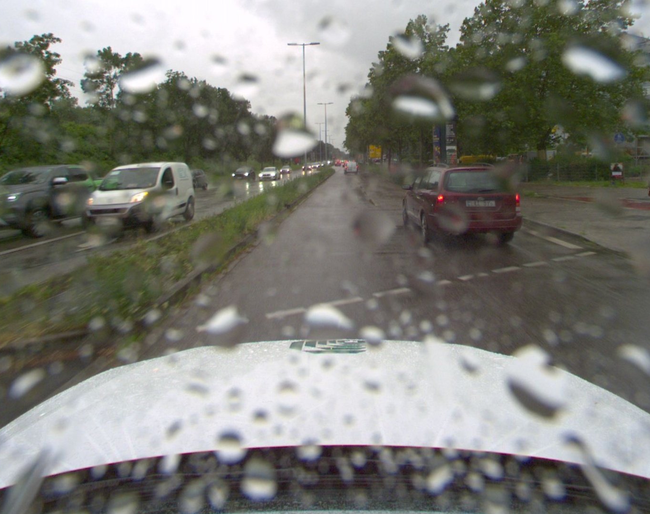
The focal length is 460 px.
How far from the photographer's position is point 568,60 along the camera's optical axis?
102 ft

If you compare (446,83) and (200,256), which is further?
(446,83)

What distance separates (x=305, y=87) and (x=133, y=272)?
30.0 meters

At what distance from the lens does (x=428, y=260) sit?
740 cm

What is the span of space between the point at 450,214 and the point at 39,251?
781 centimetres

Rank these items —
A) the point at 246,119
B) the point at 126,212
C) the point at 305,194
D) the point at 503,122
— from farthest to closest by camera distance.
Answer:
the point at 246,119
the point at 503,122
the point at 305,194
the point at 126,212

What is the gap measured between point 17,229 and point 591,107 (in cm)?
3428

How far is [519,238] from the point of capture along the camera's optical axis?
8.08 m

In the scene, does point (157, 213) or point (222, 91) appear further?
point (222, 91)

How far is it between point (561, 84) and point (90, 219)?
3084 centimetres

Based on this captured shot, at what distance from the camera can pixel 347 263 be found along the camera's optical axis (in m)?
7.21

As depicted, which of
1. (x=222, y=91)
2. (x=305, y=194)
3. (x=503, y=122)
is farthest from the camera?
(x=222, y=91)

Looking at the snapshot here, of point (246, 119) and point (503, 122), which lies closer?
point (503, 122)

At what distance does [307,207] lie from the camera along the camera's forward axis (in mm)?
16172

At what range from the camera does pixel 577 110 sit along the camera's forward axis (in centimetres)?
3101

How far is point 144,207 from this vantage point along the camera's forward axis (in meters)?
10.8

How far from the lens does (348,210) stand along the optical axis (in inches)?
579

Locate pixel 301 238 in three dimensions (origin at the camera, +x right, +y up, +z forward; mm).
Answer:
(-486, 385, 9439)

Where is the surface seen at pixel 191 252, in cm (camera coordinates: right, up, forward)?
(-204, 9, 715)

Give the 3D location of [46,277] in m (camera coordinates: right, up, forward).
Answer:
(-3.37, -0.22, 5.70)

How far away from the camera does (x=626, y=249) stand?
801 cm

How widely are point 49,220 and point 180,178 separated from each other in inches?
133

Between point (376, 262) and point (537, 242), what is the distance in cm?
277
